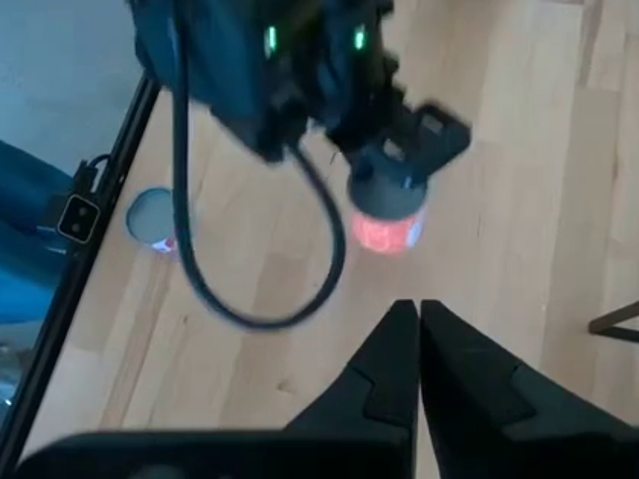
Distance of the surface at (281, 189) from camera < 100 cm? (Y/N)
Answer: Y.
Camera-to-surface at (179, 270) range? Reply in plain English.
Answer: In this image, the depth of the surface at (179, 270) is roughly 53.8 cm.
If I drew a straight line from the surface at (249, 405) to the surface at (249, 357), how long would it be? Reply in plain English.
Answer: In the real scene, the surface at (249, 405) and the surface at (249, 357) are separated by 4.4 cm, point to point.
What's the z-distance of the surface at (528, 104) from the camera? Reply in plain English.
Answer: The surface at (528, 104) lies at roughly 51.8 cm from the camera.
